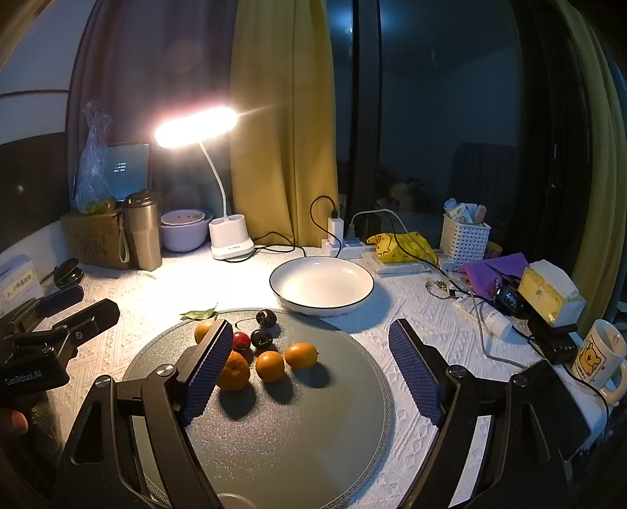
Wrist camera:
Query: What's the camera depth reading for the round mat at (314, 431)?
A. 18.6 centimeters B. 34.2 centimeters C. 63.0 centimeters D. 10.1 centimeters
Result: A
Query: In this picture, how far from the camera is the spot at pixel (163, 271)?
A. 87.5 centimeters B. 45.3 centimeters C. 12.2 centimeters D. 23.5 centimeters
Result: B
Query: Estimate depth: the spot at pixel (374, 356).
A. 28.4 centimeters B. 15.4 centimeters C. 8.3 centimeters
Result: A
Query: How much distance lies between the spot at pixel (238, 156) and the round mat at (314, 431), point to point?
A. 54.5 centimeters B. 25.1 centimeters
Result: A
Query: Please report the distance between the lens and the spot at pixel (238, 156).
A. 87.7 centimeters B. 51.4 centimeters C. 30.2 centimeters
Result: B
